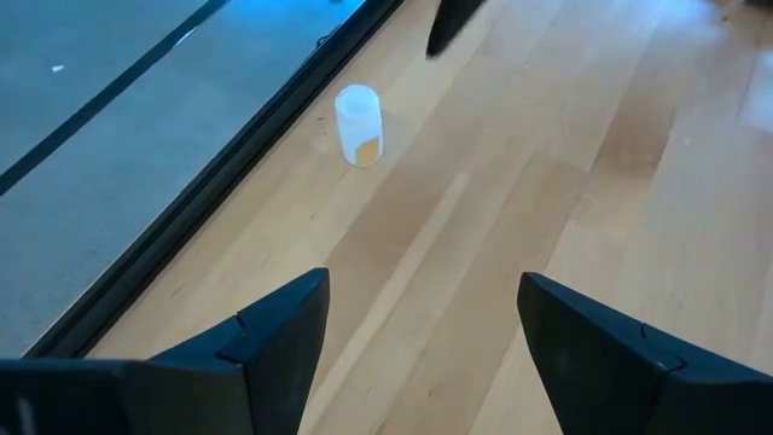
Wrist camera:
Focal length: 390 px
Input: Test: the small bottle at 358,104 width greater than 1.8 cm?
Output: yes
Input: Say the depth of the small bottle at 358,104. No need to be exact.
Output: 28 cm
